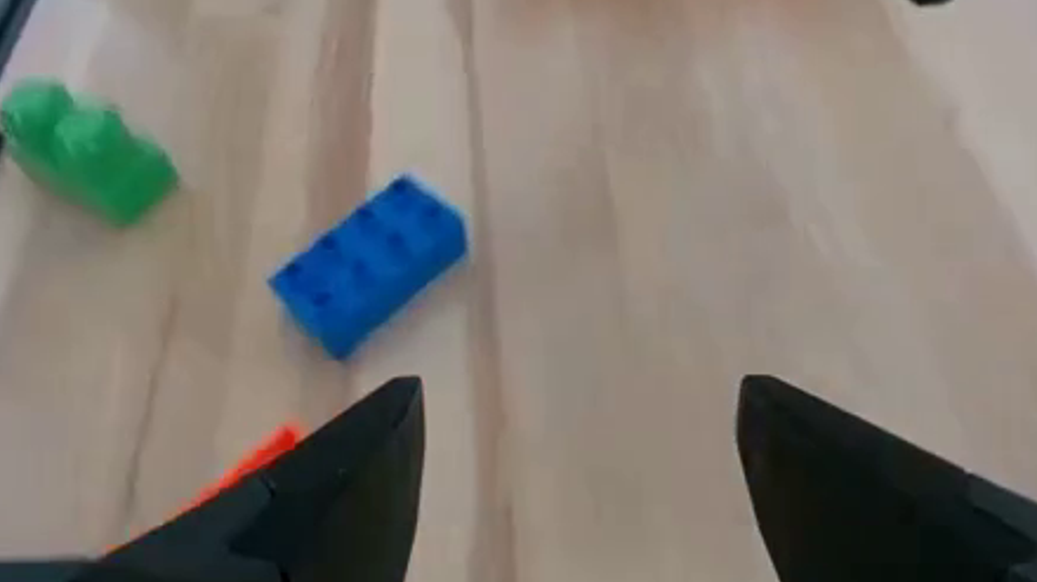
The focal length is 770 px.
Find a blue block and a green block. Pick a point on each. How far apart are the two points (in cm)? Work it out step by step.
Blue block: pixel (390, 248), depth ≈ 26.1 cm
Green block: pixel (74, 144), depth ≈ 28.1 cm
Difference in the image plane ≈ 12.6 cm
Depth difference = 28.1 - 26.1 = 2.0 cm
Total distance = sqrt(difference in the image plane^2 + depth difference^2) = sqrt(12.6^2 + 2.0^2) = 12.8 cm
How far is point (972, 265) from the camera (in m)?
0.26
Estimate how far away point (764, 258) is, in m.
0.27
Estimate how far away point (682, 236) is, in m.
0.28
